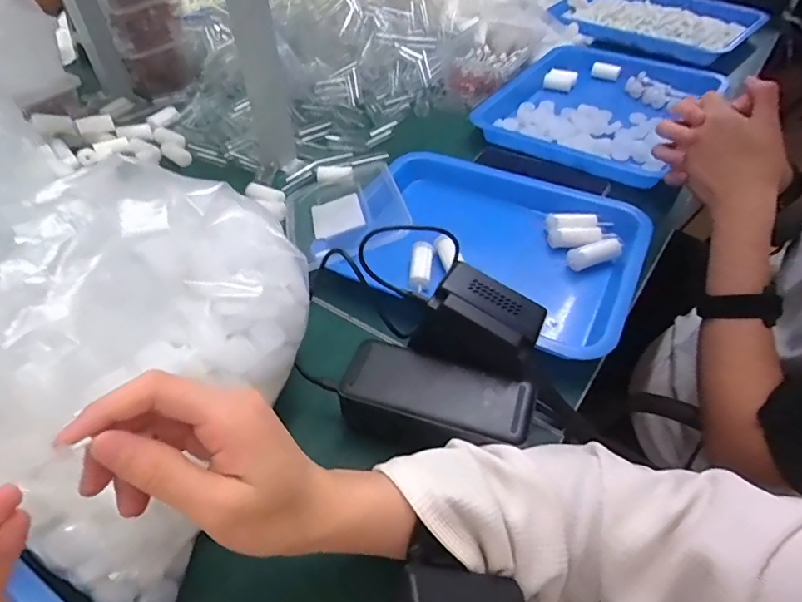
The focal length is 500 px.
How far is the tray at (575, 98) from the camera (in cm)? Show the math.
Opposite edges: (471, 119), (726, 79)
Actual span ≈ 35.9 cm
Apparent span = sqrt((726 - 471)^2 + (119 - 79)^2) = 258 px
Distance = focal length * actual span / apparent span = 500 * 35.9 / 258 = 69.6 cm
